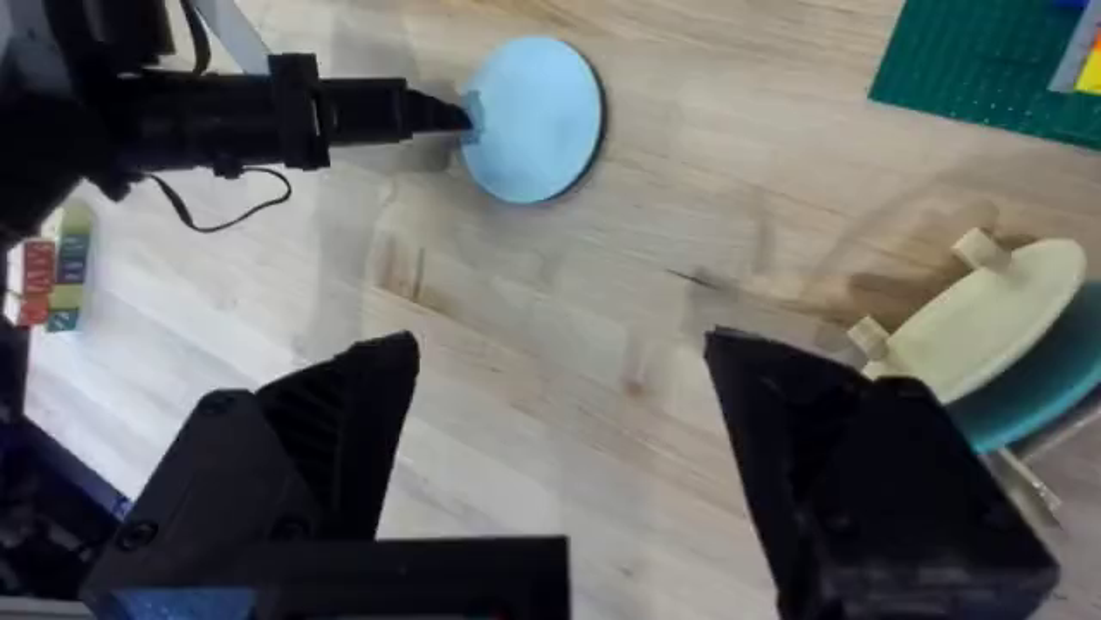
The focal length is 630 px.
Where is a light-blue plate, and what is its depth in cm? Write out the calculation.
Pixel: (534, 102)
Endpoints: (532, 38), (532, 202)
Apparent size = 202 - 38 = 164 px
Real size: about 11.3 cm
Distance from the camera = focal length * real size / apparent size = 630 * 11.3 / 164 = 43.4 cm
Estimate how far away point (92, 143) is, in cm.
35.4
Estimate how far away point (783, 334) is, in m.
0.379
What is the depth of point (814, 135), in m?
0.363
